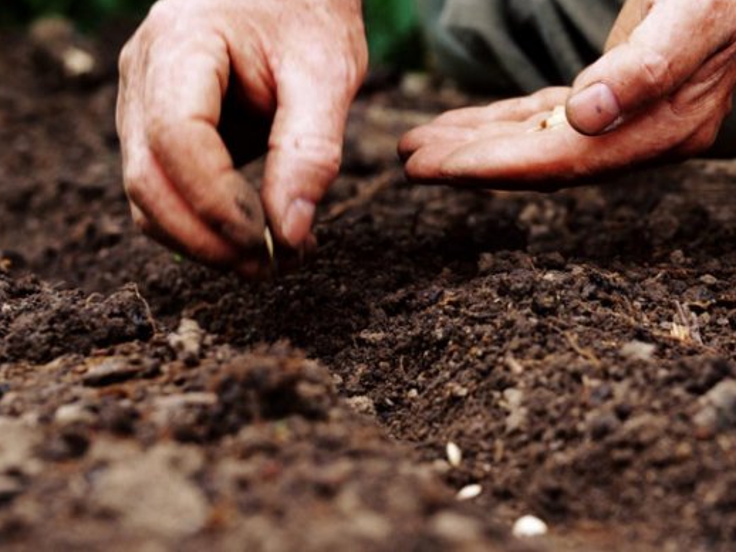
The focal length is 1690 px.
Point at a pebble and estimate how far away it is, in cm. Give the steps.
Position in the image: (152, 494)
Opposite edges: (98, 474), (208, 515)
Apparent span = √((208 − 98)² + (515 − 474)²) = 117 px
Physical span ≈ 4.3 cm
Distance = focal length × physical span ÷ apparent span = 1690 × 4.3 ÷ 117 = 62.1 cm
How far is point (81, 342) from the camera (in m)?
0.77
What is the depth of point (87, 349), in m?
0.77
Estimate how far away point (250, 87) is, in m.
0.81
